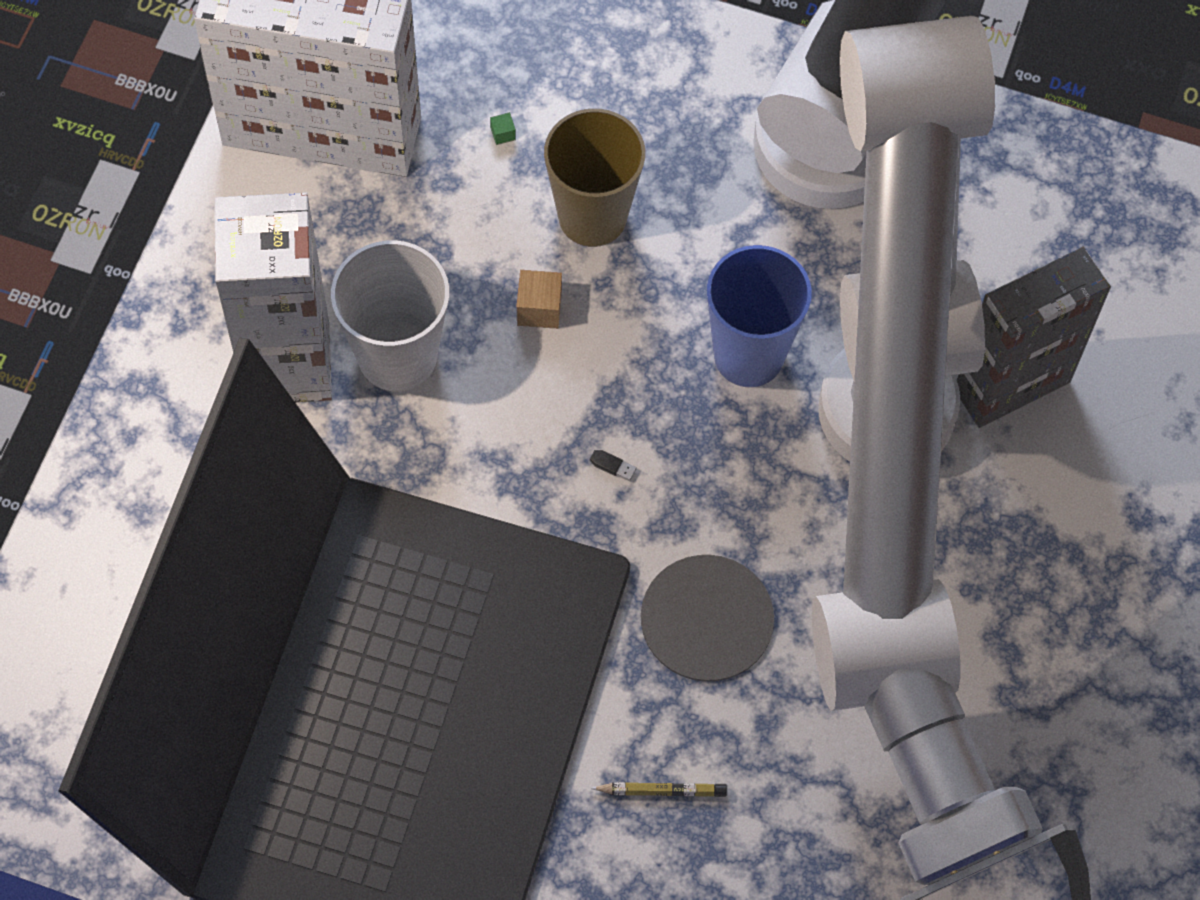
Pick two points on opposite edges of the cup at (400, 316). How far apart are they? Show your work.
Actual size: about 11.9 cm
Edges: (368, 245), (428, 376)
Size in pixels = sqrt((428 - 368)^2 + (376 - 245)^2) = 144 px
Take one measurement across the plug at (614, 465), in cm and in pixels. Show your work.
Actual size: about 3.7 cm
Edges: (591, 455), (633, 474)
Size in pixels = sqrt((633 - 591)^2 + (474 - 455)^2) = 46 px
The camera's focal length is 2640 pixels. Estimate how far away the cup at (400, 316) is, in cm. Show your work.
Depth = focal length * actual size / size in pixels = 2640 * 11.9 / 144 = 218.2 cm
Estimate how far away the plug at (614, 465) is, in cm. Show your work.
Depth = focal length * actual size / size in pixels = 2640 * 3.7 / 46 = 212.3 cm
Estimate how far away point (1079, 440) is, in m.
2.12
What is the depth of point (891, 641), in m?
1.88
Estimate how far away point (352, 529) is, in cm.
206.5
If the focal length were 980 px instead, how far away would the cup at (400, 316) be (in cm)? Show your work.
Depth = focal length * actual size / size in pixels = 980 * 11.9 / 144 = 81.0 cm
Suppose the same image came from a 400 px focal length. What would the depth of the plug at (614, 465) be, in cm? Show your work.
Depth = focal length * actual size / size in pixels = 400 * 3.7 / 46 = 32.2 cm
